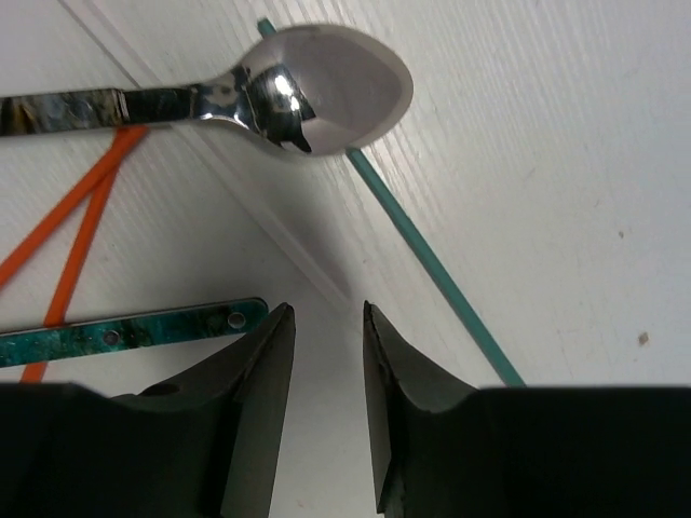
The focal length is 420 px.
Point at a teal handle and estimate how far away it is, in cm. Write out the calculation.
Position in the image: (130, 329)
Edge pixels: (131, 316), (136, 348)
Size in pixels = √((136 − 131)² + (348 − 316)²) = 32 px
True size ≈ 1.3 cm
Distance from the camera = focal length × true size / size in pixels = 420 × 1.3 / 32 = 17.1 cm
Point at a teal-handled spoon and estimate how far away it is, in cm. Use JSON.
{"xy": [324, 86], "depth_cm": 14.3}
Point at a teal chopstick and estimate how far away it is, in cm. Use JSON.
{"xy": [432, 264], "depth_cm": 17.6}
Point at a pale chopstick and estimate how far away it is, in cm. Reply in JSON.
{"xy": [257, 207], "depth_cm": 16.0}
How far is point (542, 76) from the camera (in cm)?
15.9
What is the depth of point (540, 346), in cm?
19.4
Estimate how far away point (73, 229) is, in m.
0.153
